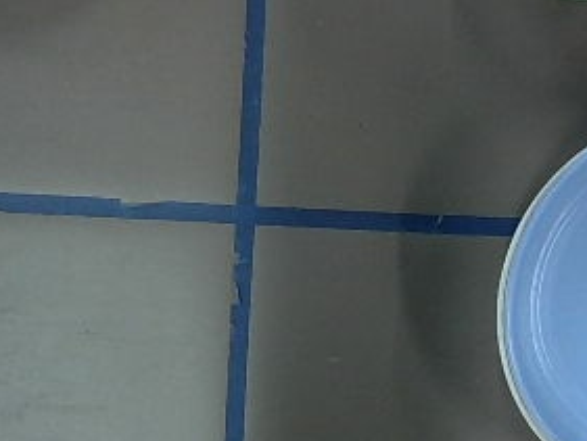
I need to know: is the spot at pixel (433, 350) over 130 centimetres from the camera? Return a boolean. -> false
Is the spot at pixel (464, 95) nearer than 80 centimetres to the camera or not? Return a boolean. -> true
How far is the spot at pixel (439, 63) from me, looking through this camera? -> about 51 centimetres
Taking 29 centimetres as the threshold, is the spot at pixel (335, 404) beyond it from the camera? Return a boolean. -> true
